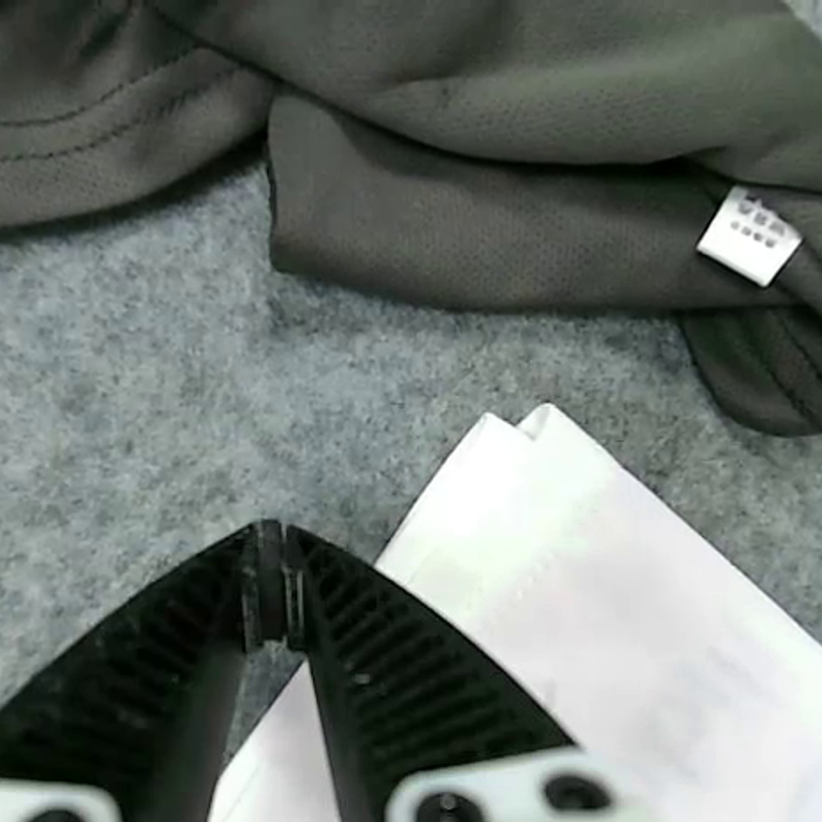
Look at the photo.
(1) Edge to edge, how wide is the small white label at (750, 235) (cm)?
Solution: Approximately 1.4 cm.
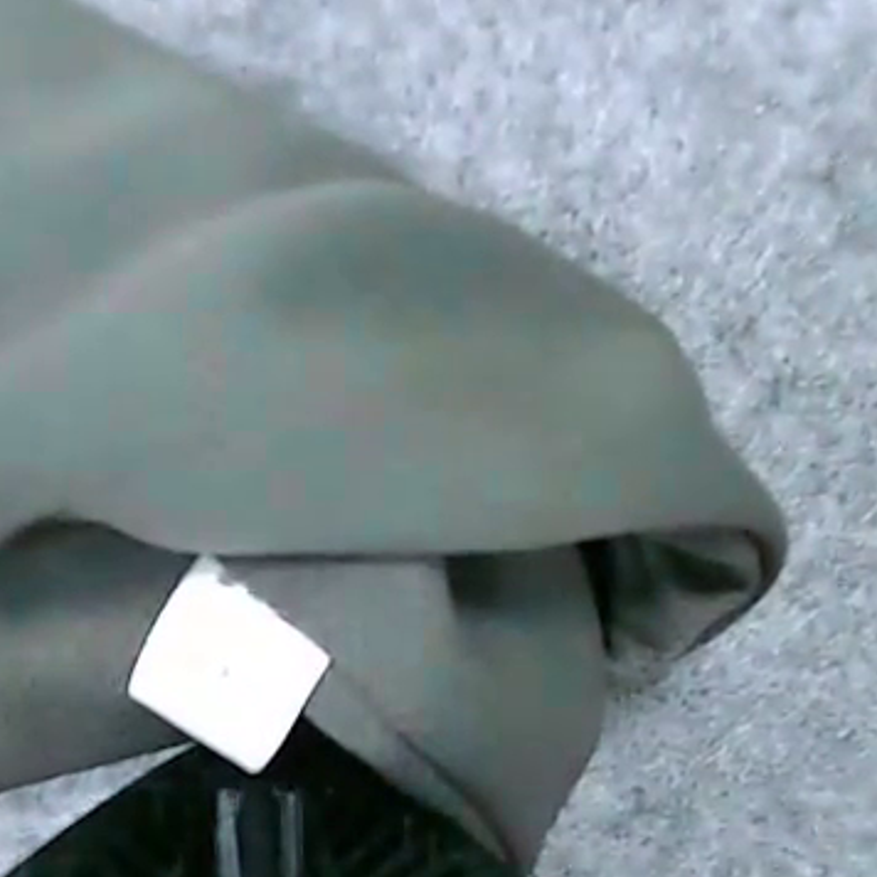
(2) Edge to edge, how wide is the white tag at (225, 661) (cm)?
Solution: Approximately 2.1 cm.
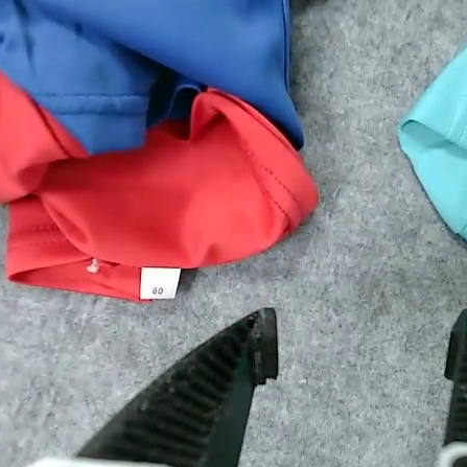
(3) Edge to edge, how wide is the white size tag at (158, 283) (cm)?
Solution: Approximately 1.5 cm.
